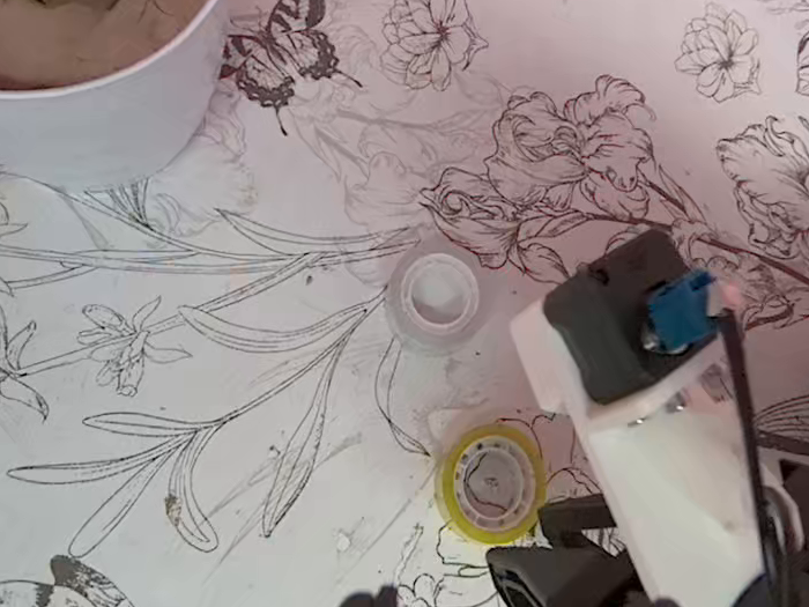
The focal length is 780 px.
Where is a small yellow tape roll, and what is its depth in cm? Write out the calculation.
Location: (488, 483)
Edges: (435, 483), (547, 483)
Size in pixels = 547 - 435 = 112 px
Actual size ~ 5.0 cm
Distance = focal length * actual size / size in pixels = 780 * 5.0 / 112 = 34.8 cm
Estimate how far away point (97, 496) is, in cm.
30.0
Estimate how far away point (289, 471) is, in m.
0.322
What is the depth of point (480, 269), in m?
0.377
